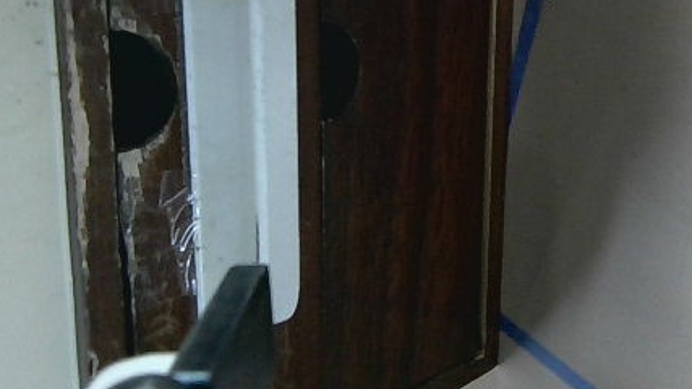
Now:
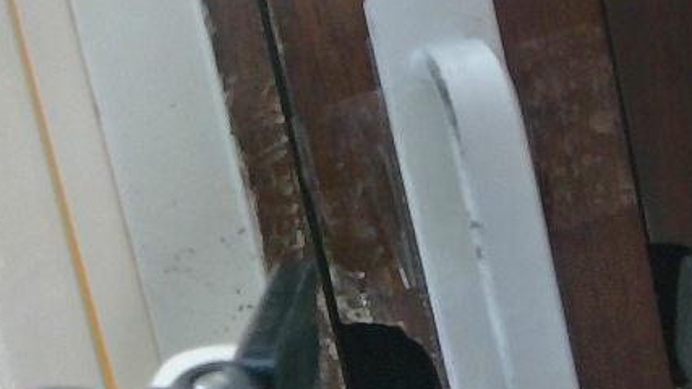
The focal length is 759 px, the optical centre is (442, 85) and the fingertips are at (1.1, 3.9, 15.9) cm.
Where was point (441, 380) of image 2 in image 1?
[179, 83]
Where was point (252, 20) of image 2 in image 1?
out of view
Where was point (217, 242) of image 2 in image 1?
out of view
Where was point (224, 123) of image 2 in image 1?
out of view
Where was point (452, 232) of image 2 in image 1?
out of view
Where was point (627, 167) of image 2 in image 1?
out of view
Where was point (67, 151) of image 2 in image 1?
out of view
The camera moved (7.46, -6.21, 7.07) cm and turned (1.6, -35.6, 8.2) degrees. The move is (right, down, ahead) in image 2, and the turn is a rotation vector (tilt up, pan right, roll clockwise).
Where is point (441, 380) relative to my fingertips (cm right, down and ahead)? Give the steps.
Match in image 1: (179, 83)
Lens distortion: small
Without the rotation = (179, 83) rotated by (-1.6, 35.6, -8.2) degrees = (669, 107)
Shift in y = 107 - 380 = -273 px
Pixels from centre = 107 - 85 = 22 px
Depth = (focal length * move down - pixels from centre * move ahead) / shift = (759 * (-6.21) - 22 * 7.07) / (-273) = (-4713.39 - 155.54) / (-273) = -4868.93 / (-273) = 17.8 cm
Right of the camera = (x - centre x) * depth / focal length = (441 - 442) * 17.8 / 759 = 0.0 cm
Down from the camera = (y - centre y) * depth / focal length = (380 - 85) * 17.8 / 759 = 6.9 cm
From the fingertips = (right, down, depth) - fingertips = (0.0, 6.9, 17.8) - (1.1, 3.9, 15.9) = (-1.1, 3.0, 1.9) cm
Between the fingers? no
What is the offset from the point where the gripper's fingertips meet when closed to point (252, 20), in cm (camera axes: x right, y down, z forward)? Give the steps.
Match in image 1: out of view, so can't triangulate
Depth by eye: about 16.8 cm
Right of the camera = (x - centre x) * depth / focal length = (252 - 442) * 16.8 / 759 = -4.2 cm
Down from the camera = (y - centre y) * depth / focal length = (20 - 85) * 16.8 / 759 = -1.4 cm
From the fingertips = (right, down, depth) - fingertips = (-4.2, -1.4, 16.8) - (1.1, 3.9, 15.9) = (-5.3, -5.3, 0.9) cm
Between the fingers? no
